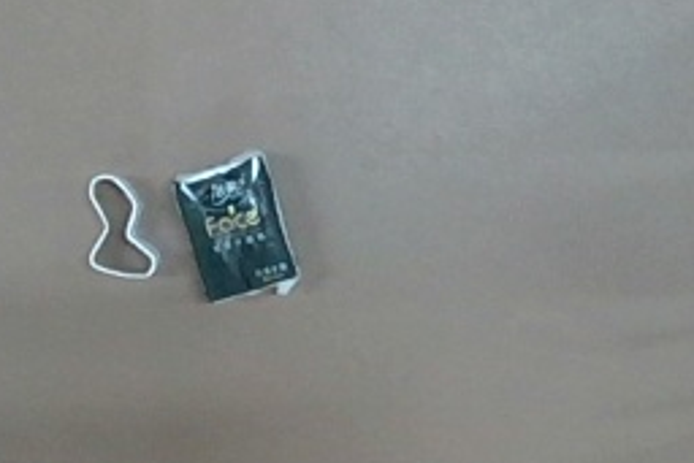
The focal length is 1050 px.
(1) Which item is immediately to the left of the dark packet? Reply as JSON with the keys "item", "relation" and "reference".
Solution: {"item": "white bent loop", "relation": "left of", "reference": "dark packet"}
(2) Determine whether the black wrapper at x=234, y=226 is wider than 37 mm.
Solution: yes
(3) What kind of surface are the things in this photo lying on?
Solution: They are lying on a plain, greyish-brown flat surface.
(4) How long is the black wrapper at x=234, y=226, as best you can tell? (in millimeters) Digits only.
Solution: 74
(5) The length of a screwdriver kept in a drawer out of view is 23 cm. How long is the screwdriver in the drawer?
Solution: 23 cm
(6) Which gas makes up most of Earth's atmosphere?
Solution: Nitrogen
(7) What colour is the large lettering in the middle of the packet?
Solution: Gold or yellow
